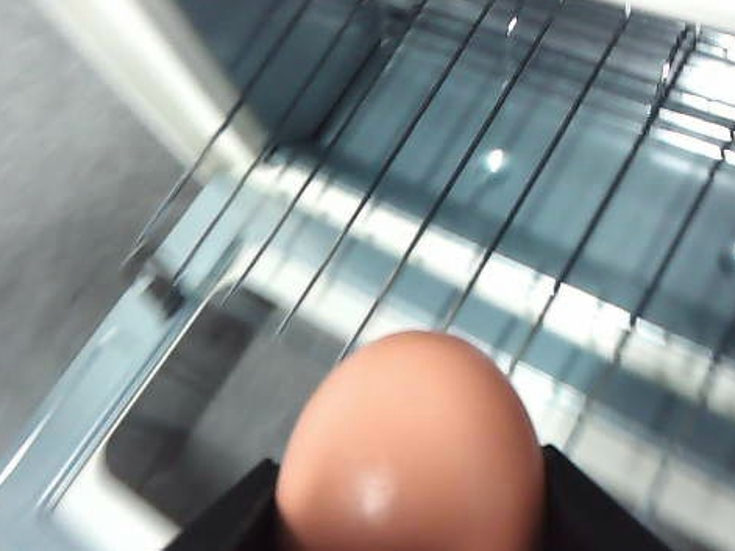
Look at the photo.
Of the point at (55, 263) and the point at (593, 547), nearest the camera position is the point at (593, 547).
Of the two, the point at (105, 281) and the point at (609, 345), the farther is the point at (105, 281).
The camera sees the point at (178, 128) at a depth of 27.8 centimeters.
